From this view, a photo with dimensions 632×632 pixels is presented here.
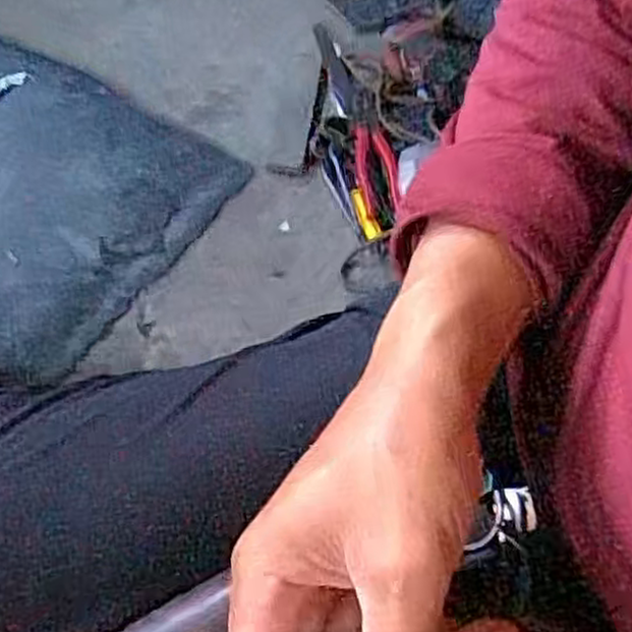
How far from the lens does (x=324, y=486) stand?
0.811 feet

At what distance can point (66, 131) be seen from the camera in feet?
2.863

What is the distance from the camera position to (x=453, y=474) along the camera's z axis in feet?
0.804

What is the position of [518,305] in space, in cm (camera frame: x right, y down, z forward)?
(7.6, -0.4, 30.0)

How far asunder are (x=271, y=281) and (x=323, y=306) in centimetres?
6.6

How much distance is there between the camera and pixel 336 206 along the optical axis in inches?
34.84

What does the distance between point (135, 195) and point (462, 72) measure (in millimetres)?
411

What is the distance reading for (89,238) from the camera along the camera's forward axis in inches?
32.18

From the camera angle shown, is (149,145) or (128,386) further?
(149,145)

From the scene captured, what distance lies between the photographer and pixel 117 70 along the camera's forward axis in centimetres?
92.2

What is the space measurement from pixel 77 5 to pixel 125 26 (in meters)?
0.065

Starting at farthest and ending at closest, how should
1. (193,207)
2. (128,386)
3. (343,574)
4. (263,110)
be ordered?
(263,110) → (193,207) → (128,386) → (343,574)

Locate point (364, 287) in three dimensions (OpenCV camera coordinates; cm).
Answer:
(5.1, -3.1, 83.2)

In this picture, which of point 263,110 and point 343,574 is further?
point 263,110

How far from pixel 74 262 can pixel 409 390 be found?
24.47 inches

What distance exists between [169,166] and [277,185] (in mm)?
129

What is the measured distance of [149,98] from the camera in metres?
0.922

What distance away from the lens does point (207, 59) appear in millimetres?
965

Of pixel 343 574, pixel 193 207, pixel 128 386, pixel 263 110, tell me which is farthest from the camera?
pixel 263 110

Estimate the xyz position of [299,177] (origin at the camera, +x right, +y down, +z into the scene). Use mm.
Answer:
(-21, -163, 898)

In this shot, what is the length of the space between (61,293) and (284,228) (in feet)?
0.852

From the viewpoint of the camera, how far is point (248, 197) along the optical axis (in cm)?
88.8
